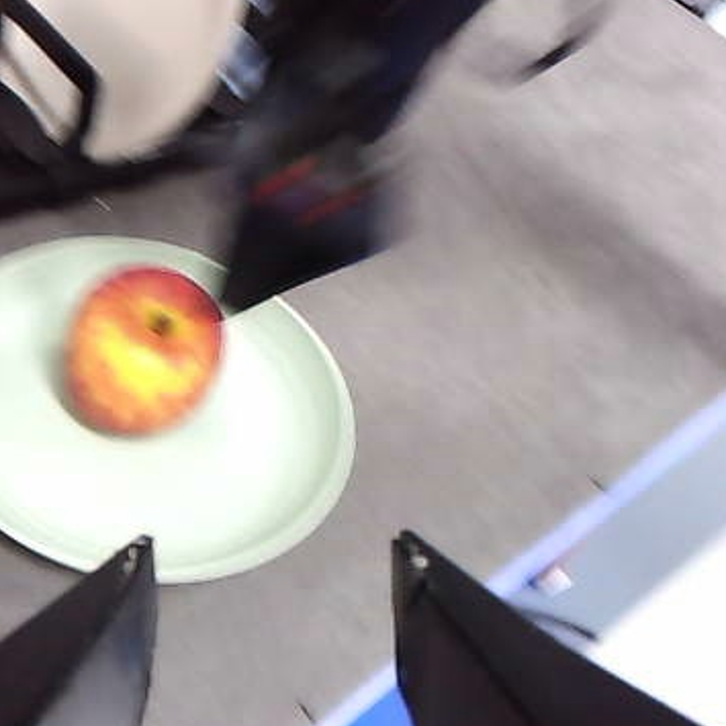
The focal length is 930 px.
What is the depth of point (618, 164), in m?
0.732
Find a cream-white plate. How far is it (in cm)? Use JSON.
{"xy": [230, 487], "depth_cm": 43.4}
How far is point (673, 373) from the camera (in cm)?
58.3
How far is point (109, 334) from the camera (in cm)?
39.5
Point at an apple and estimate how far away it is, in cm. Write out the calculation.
Location: (144, 350)
Endpoints: (144, 266), (144, 432)
Apparent span = 432 - 266 = 166 px
Physical span ≈ 7.5 cm
Depth = focal length * physical span / apparent span = 930 * 7.5 / 166 = 42.0 cm
